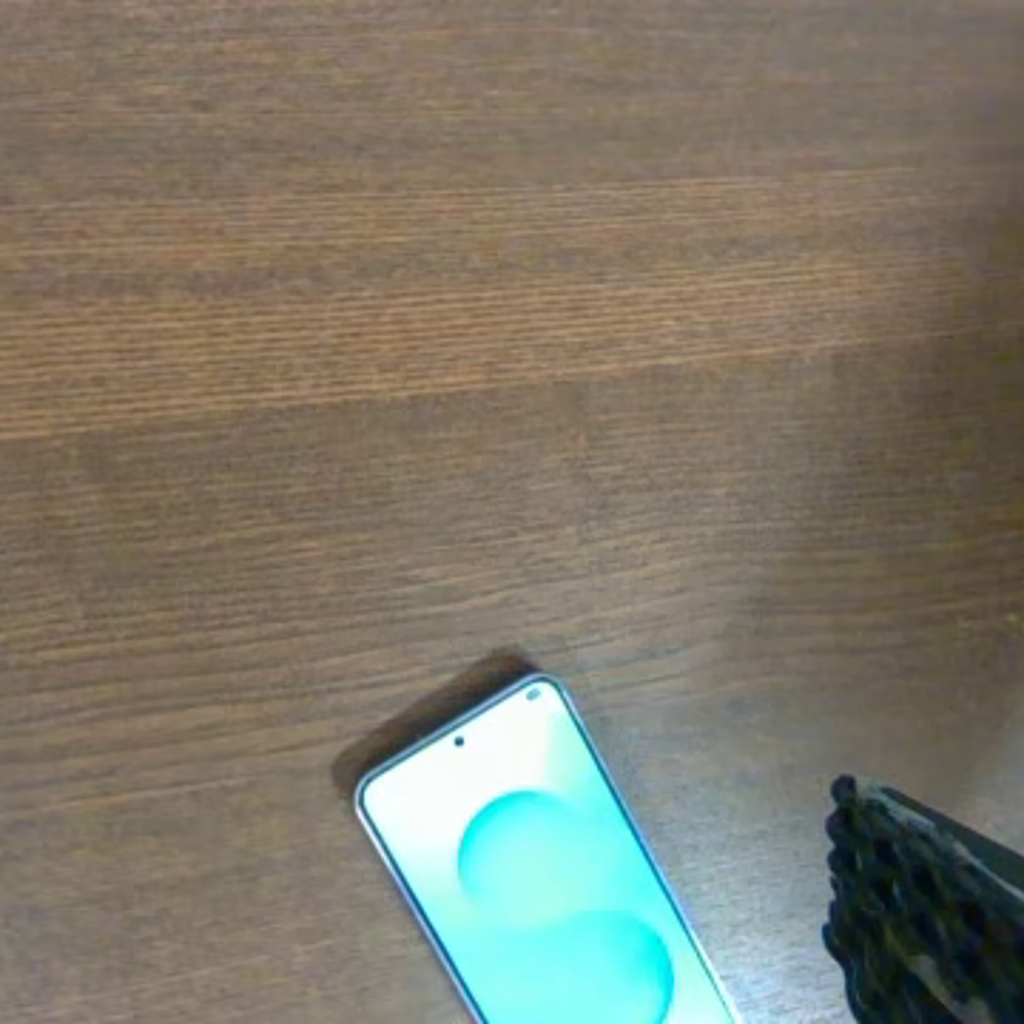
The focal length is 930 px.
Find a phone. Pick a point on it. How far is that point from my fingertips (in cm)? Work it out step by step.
Where the fingertips would meet: at (400, 840), depth ≈ 9.5 cm
Phone: at (493, 812), depth ≈ 27.1 cm
Ahead = object depth - fingertip depth = 27.1 - 9.5 = 17.6 cm
Right of the fingertips ≈ 2.6 cm
Down from the fingertips ≈ 5.4 cm
Total distance = sqrt(ahead^2 + right^2 + down^2) = sqrt(17.6^2 + 2.6^2 + 5.4^2) = 18.6 cm
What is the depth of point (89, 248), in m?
0.255
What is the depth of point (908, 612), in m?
0.311
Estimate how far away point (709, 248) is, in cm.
29.4
